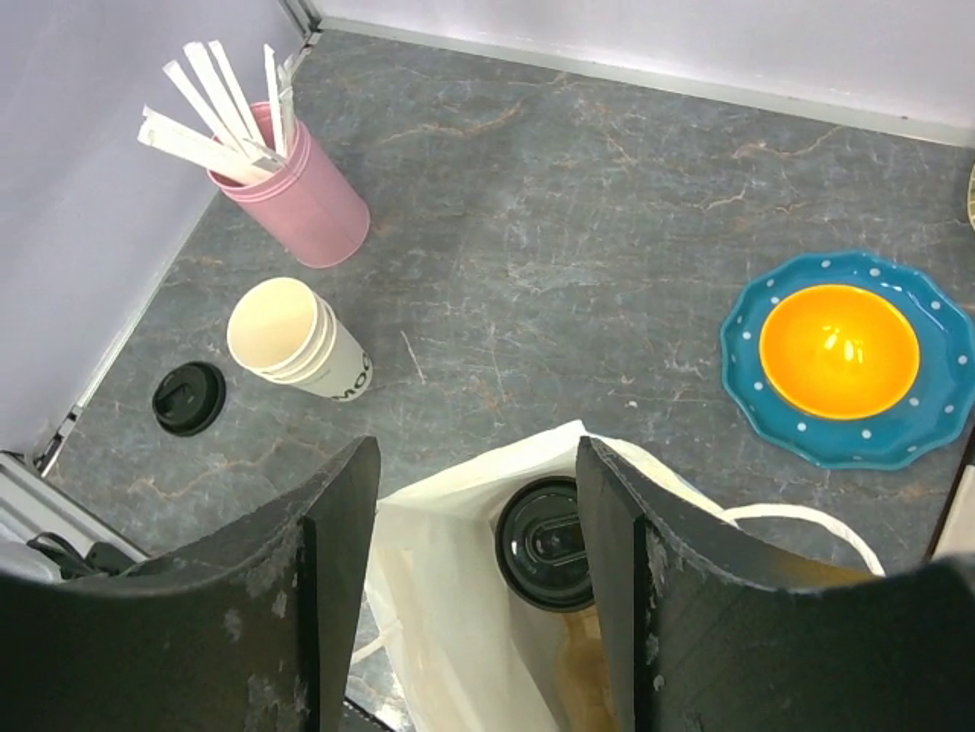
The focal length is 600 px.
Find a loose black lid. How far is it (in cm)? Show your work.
Position in the image: (189, 400)
Edges: (168, 430), (212, 364)
Size in pixels = sqrt((212 - 168)^2 + (430 - 364)^2) = 79 px
Real size ≈ 8.8 cm
Distance = focal length * real size / size in pixels = 600 * 8.8 / 79 = 66.8 cm
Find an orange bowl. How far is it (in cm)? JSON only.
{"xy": [847, 359], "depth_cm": 48.0}
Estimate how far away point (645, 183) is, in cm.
63.1
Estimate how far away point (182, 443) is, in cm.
67.3
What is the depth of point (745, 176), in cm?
60.4
